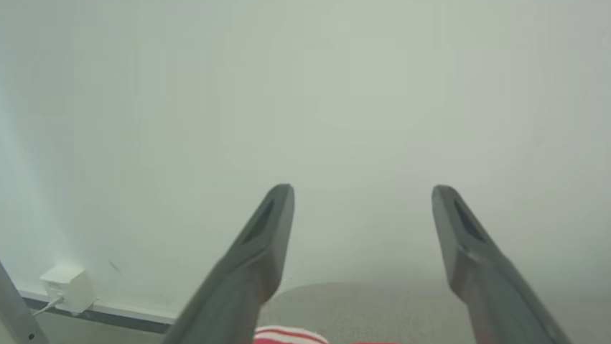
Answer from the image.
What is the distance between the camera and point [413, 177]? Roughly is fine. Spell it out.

Forty-eight centimetres

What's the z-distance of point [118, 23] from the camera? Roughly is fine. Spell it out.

Fifty-six centimetres

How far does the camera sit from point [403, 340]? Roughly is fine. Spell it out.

Thirty-three centimetres

